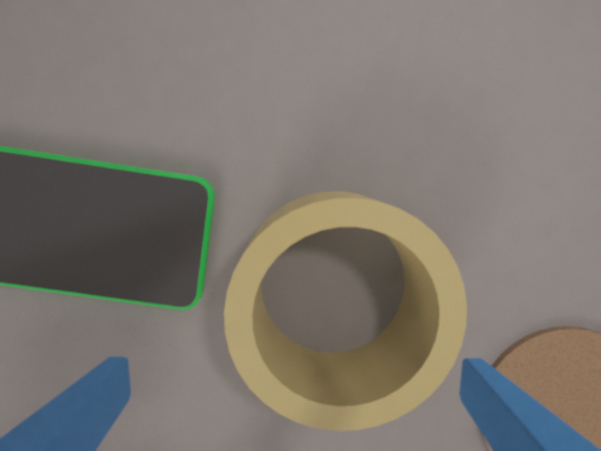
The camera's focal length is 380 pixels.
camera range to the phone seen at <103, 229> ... 19cm
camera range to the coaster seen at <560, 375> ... 21cm
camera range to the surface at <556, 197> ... 20cm
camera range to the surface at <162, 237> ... 19cm
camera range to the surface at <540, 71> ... 19cm
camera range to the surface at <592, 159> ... 20cm
